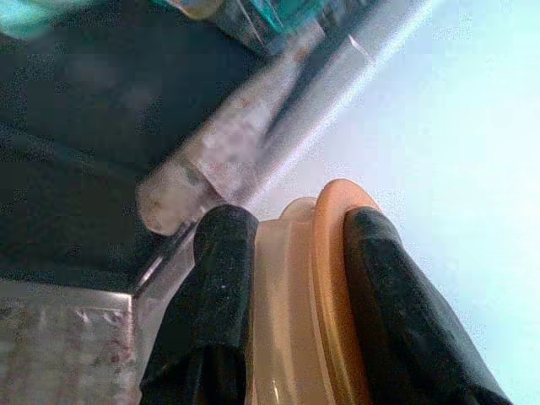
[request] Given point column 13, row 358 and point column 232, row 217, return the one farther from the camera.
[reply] point column 13, row 358
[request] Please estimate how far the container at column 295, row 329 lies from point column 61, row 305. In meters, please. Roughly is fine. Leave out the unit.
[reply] 1.05
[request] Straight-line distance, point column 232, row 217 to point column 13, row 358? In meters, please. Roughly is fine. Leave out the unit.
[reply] 0.99
